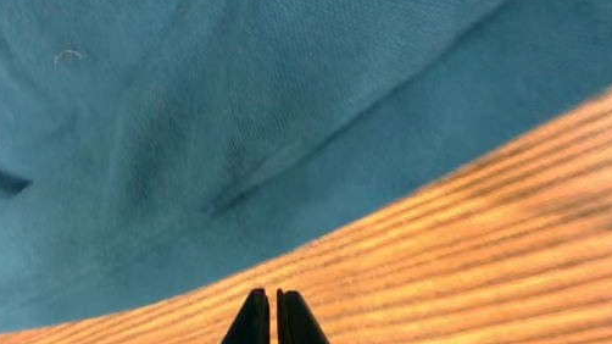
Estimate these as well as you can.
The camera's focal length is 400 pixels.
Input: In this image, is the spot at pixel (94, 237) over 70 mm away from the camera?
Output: yep
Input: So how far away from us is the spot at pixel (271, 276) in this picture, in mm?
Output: It's roughly 167 mm from the lens.
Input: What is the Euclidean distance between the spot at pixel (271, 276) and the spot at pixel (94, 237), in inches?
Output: About 3.3 in.
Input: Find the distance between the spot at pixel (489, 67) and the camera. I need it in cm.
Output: I'd estimate 11.1 cm.
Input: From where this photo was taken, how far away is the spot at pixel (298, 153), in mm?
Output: I'd say 134 mm.
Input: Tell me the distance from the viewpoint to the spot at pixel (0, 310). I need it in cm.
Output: Looks like 21.8 cm.
